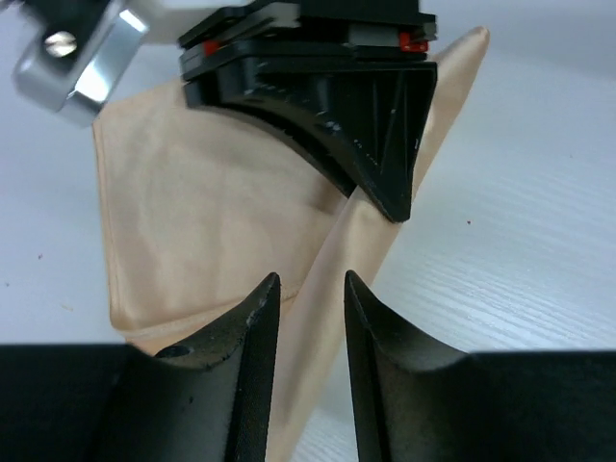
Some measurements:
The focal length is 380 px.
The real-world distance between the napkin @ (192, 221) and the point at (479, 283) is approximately 18.1 cm.
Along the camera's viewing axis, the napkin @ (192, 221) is 25.2 cm out.
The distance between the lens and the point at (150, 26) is 13.1 cm.
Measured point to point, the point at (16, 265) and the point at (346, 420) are 25.3 cm apart.
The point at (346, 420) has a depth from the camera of 20.0 cm.
